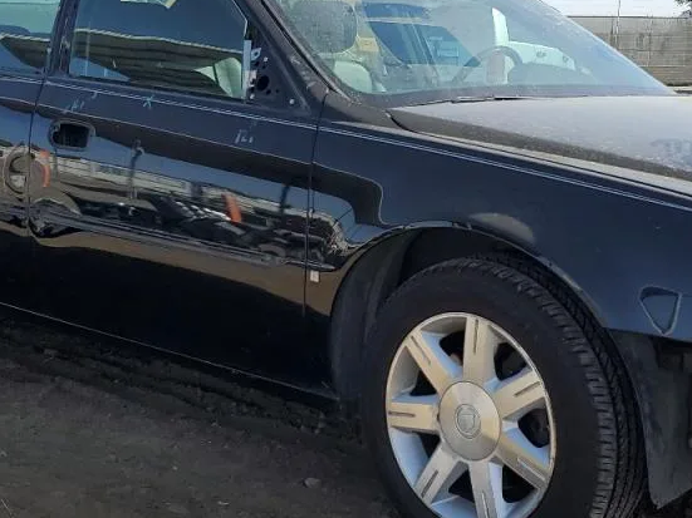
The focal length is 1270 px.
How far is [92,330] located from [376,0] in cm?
144

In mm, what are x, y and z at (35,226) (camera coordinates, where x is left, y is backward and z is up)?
(1038, -4360, 110)

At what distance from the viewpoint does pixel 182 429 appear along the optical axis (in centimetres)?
436

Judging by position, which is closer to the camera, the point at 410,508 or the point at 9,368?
the point at 410,508

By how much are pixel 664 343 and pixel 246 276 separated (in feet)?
4.28

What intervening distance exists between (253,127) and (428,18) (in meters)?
0.81

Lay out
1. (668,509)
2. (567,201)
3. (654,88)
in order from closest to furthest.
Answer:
(567,201), (668,509), (654,88)

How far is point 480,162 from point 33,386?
2.32 m

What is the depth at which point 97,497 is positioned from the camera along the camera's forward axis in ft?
12.4

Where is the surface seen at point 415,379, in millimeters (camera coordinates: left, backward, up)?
(-181, -3309, -314)

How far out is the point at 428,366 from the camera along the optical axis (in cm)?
323

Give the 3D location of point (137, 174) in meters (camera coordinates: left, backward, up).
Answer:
(0.64, -3.96, 0.26)

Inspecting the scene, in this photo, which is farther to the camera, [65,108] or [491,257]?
[65,108]

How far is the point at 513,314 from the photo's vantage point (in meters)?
3.01

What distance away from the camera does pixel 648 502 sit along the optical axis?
3.69m

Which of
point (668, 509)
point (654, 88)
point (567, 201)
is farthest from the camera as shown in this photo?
point (654, 88)

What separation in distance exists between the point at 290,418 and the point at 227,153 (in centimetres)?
114

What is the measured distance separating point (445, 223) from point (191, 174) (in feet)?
3.08

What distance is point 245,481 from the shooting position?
390cm

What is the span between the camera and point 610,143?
3.34 m

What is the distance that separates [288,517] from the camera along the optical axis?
11.9 feet

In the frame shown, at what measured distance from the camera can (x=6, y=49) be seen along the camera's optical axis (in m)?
4.66

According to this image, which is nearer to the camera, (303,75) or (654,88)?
(303,75)
